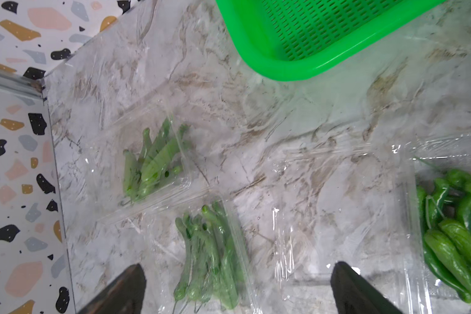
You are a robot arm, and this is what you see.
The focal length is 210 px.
**Question:** How far in front of the end effector tip, along its axis, is the green basket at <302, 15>? Report lengths in mm. Use a full sentence.
**Answer:** Along where the gripper points, the separation between its tips and the green basket is 268 millimeters.

**Question:** Is the green basket further left than the gripper is? True or false?
**Answer:** false

**Question:** Tell me the sideways offset of the container at <102, 152> relative to the end effector. Report lengths in mm. Use a full sentence.
**Answer:** The side-to-side move that centers the gripper on the container at <102, 152> is 262 millimeters left.

**Question:** Tell me how much farther the gripper must advance to line up with the container at <102, 152>. Report lengths in mm. Use a full sentence.
**Answer:** The along-axis distance from the fingertips to the container at <102, 152> works out to 293 millimeters.

**Question:** wrist camera: gripper needs up or down to point at the green basket? Use a full sentence.
**Answer:** In this camera frame, the fingers aim at the green basket once they move up.

